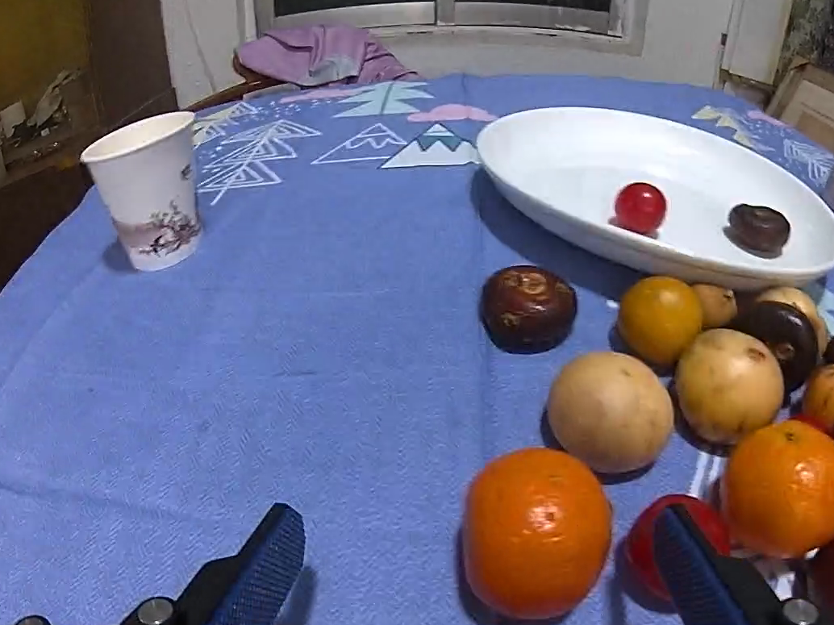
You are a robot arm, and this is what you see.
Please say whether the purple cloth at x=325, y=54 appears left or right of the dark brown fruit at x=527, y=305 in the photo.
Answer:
left
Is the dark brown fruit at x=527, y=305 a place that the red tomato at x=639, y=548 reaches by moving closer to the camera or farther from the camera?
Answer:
farther
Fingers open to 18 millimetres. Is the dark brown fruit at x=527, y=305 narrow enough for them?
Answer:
Nope
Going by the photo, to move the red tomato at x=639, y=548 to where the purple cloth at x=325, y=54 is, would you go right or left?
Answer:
left
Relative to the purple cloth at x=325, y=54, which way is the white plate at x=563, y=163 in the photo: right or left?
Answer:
right
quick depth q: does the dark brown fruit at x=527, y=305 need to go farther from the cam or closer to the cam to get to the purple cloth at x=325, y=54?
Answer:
farther
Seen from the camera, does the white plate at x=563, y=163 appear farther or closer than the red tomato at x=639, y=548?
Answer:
farther
